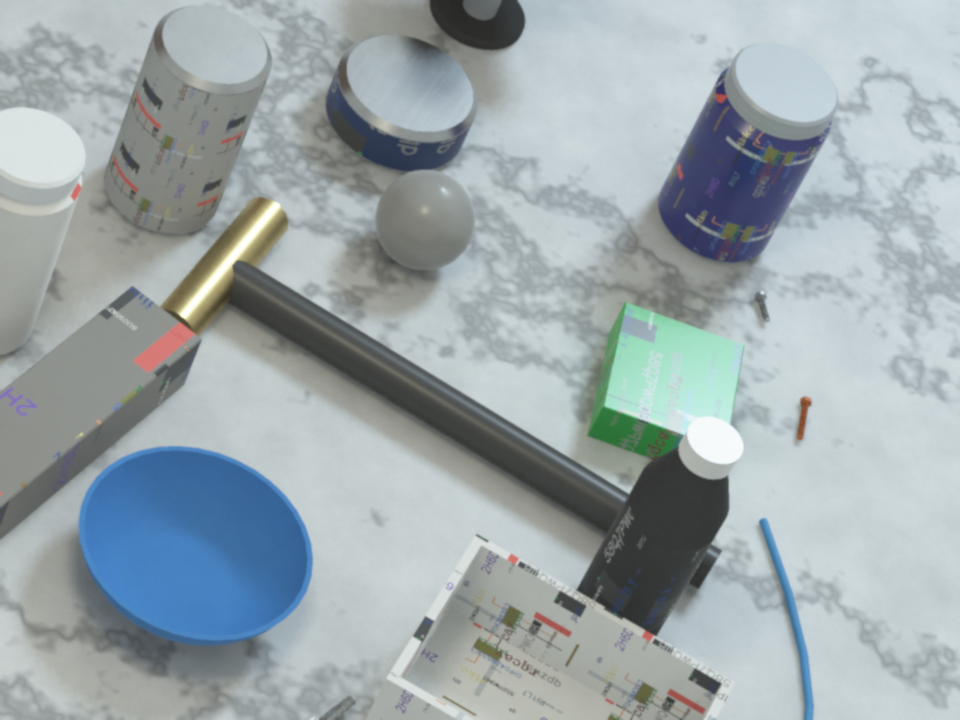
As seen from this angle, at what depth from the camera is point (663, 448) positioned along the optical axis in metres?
2.027

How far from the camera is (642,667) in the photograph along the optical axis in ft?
6.189

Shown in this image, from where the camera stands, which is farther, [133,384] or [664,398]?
[664,398]

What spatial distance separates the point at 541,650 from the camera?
6.265ft

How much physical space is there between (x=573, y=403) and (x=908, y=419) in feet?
0.691

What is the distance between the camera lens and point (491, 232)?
2112mm

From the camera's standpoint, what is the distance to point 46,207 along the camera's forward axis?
1848 millimetres

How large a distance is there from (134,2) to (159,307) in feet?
0.901

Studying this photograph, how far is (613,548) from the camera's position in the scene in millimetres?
1904

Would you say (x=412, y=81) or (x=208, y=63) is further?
(x=412, y=81)

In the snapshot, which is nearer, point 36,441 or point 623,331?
point 36,441

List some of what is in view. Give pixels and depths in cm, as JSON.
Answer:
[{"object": "bowl", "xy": [194, 545], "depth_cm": 189.0}, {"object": "bolt", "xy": [803, 416], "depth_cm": 208.8}]

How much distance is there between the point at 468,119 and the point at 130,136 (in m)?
0.223

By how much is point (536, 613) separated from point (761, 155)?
33.8 cm

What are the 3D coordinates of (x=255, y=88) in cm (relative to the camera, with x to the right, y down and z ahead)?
(-12.0, -14.6, 195.6)

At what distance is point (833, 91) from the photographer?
2095 mm

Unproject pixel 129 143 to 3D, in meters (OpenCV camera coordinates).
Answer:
(-0.192, -0.118, 1.995)

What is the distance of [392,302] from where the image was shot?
205.2 centimetres
